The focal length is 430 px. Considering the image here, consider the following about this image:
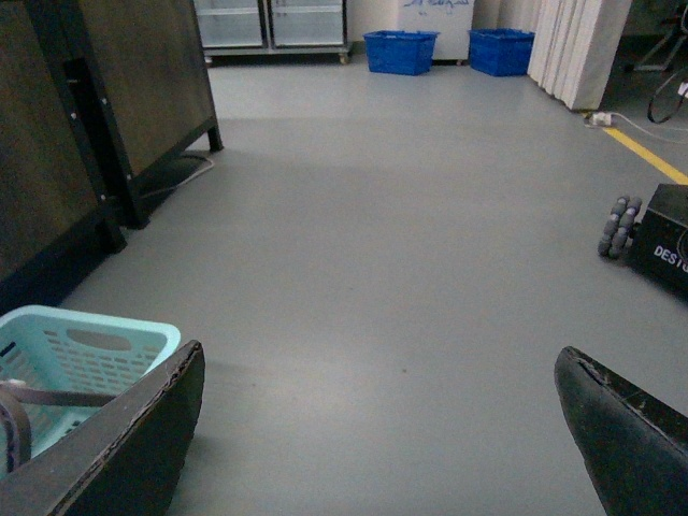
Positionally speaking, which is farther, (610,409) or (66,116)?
(66,116)

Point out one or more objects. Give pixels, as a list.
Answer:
- black wheeled box (660, 241)

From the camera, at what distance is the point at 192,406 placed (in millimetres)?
92

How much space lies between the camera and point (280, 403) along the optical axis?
0.718m

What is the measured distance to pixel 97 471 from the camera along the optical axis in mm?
63

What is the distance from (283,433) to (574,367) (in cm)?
64.5

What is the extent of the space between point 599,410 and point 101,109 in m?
1.247

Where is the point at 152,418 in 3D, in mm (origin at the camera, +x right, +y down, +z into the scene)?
(-34, 28, 75)

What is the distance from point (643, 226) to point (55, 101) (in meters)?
1.336

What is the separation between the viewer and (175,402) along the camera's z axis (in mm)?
83

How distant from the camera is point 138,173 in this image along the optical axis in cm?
124.0

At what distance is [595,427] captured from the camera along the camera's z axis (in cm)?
8.5

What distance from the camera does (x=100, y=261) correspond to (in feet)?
3.554

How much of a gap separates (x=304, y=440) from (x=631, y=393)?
0.643 meters

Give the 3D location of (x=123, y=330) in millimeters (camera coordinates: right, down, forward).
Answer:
(-310, 95, 595)

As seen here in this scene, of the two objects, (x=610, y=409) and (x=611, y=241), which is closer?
(x=610, y=409)

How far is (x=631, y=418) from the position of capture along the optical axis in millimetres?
76
